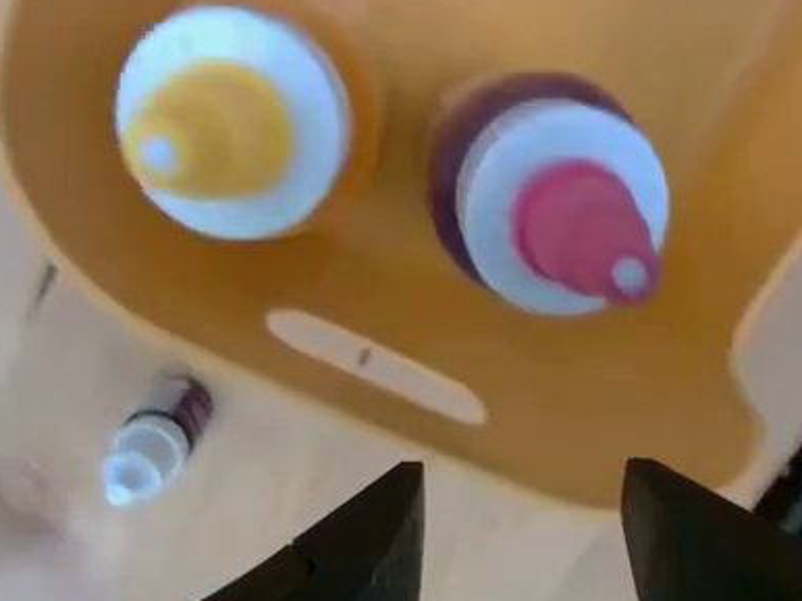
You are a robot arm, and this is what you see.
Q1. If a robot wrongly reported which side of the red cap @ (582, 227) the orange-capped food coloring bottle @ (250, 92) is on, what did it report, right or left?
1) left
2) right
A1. 2) right

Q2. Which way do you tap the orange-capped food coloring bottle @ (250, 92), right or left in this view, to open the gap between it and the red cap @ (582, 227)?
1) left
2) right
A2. 1) left

